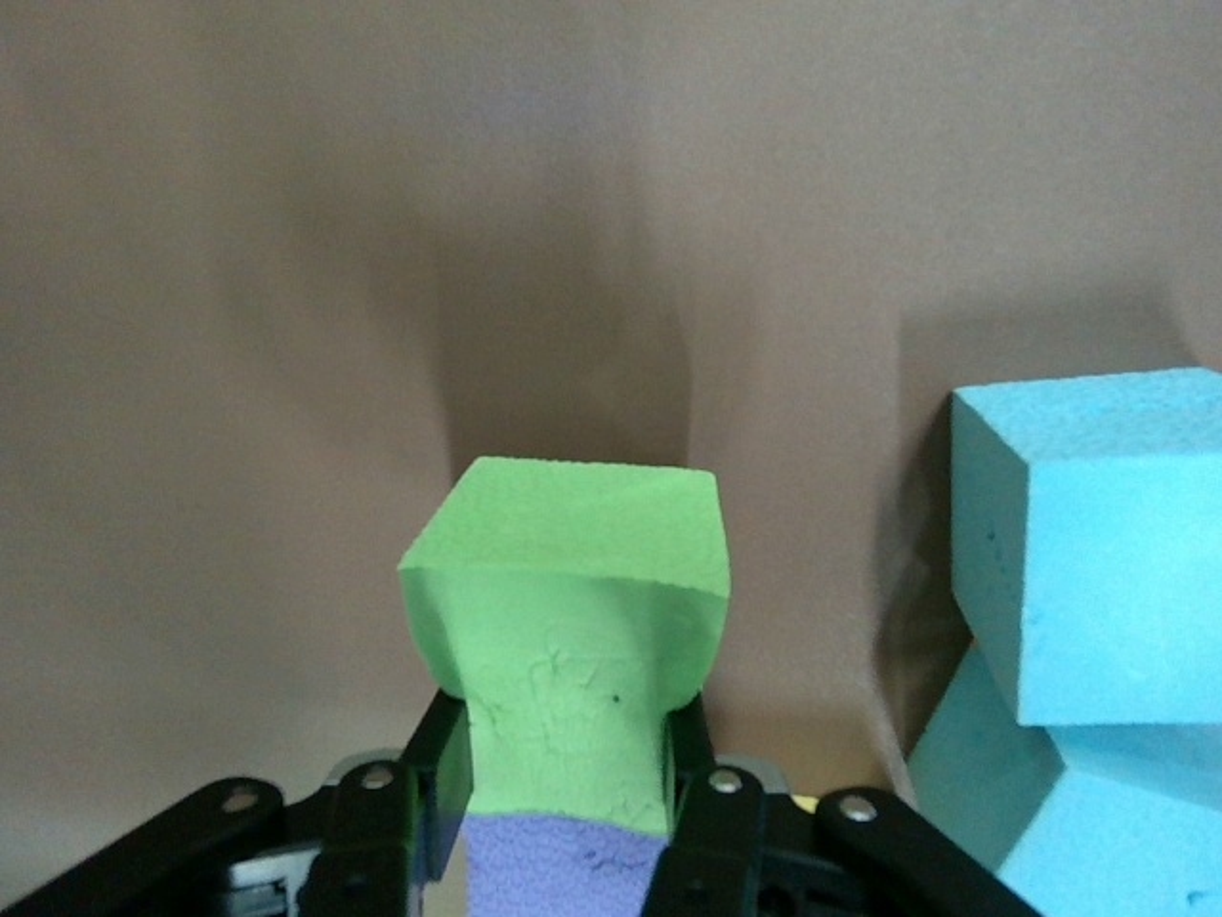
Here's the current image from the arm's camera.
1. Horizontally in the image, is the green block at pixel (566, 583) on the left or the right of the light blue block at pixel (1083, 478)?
left
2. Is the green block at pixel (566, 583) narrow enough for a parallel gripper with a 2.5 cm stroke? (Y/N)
N.
